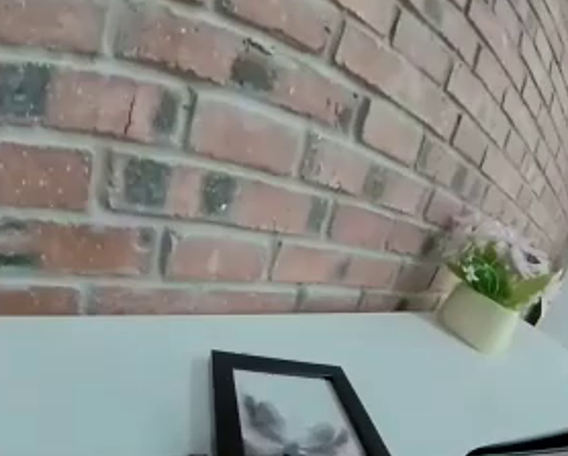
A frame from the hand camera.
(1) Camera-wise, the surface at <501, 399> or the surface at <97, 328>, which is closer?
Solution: For the surface at <501, 399> versus the surface at <97, 328>, closer to the camera is the surface at <97, 328>.
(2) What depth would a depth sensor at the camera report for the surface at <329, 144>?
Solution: From the lens, the surface at <329, 144> is about 32.3 cm away.
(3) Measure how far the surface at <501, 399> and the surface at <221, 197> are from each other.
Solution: The straight-line distance between the surface at <501, 399> and the surface at <221, 197> is 38.9 cm.
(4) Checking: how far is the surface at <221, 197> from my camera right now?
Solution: The surface at <221, 197> lies at roughly 27.7 cm from the camera.
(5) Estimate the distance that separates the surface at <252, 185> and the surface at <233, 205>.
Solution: Taking depth into account, the surface at <252, 185> and the surface at <233, 205> are 2.5 cm apart.
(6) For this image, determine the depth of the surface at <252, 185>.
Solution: The camera depth at the surface at <252, 185> is 28.9 cm.
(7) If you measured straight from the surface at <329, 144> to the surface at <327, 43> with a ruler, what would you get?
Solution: From the surface at <329, 144> to the surface at <327, 43> it is 9.6 cm.
